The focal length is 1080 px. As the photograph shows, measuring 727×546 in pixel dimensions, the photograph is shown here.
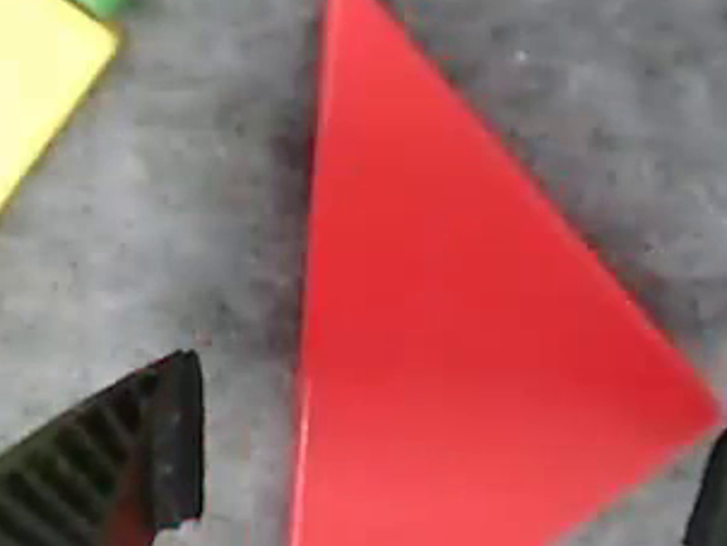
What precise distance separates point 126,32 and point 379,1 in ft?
0.091

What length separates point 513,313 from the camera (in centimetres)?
12.2

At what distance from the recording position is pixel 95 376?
130mm

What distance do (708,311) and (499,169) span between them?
0.114ft

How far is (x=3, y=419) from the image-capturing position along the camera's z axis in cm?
13.1

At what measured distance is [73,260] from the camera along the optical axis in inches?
4.89

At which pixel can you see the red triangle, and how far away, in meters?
[446,337], 0.123 meters

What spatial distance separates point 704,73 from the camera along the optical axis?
0.406ft

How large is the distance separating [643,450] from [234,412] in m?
0.048

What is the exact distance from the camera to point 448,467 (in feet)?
0.420

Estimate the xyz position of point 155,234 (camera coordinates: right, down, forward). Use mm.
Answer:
(-24, -4, 124)

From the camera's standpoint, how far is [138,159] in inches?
4.75

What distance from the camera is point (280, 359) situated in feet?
0.430

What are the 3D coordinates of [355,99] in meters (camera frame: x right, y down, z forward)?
(-0.001, -0.018, 0.113)

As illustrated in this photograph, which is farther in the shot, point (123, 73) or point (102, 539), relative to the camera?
point (123, 73)

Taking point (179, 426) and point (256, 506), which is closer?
point (179, 426)

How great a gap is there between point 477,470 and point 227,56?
0.055m
